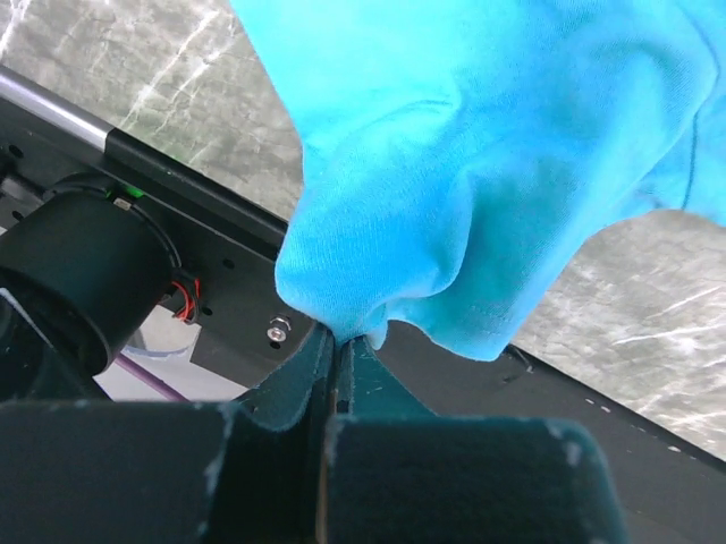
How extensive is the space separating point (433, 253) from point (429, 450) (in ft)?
0.381

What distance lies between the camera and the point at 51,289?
154 mm

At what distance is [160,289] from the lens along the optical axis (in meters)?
0.200

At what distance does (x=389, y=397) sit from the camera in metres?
0.083

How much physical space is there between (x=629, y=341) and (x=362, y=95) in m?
0.164

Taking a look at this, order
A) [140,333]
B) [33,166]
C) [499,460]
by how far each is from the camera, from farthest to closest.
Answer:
[140,333], [33,166], [499,460]

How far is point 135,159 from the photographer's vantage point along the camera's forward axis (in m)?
0.191

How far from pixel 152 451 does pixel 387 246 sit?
10.8 centimetres

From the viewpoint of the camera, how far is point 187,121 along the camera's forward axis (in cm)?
17.7

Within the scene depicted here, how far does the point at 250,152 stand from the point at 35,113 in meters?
0.096

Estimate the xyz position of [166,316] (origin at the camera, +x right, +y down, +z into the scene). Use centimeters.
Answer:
(-11.1, 2.4, 25.1)

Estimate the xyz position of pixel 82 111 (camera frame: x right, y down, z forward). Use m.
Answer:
(-0.117, -0.068, 0.184)

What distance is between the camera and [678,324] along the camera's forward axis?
7.63 inches

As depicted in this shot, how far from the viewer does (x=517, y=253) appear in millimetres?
154

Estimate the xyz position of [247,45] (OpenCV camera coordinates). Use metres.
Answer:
(-0.040, -0.080, 0.154)

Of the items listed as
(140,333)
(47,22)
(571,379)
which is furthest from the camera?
(140,333)

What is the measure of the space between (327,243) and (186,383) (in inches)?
8.21

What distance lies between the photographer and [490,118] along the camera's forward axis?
0.479 feet

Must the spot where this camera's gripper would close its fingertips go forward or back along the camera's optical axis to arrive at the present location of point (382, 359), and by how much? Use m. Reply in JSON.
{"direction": "forward", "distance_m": 0.092}

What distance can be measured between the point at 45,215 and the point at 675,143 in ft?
0.746

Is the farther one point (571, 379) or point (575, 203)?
point (571, 379)

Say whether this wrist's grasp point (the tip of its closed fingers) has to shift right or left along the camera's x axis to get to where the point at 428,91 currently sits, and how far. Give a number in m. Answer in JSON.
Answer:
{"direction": "right", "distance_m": 0.028}

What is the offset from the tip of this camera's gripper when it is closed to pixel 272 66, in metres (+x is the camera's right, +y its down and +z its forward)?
(-0.025, -0.090, 0.004)

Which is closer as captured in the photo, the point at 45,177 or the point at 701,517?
the point at 45,177

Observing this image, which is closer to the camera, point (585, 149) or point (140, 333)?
point (585, 149)

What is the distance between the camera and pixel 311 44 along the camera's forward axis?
0.146 meters

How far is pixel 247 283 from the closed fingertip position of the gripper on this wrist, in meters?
0.087
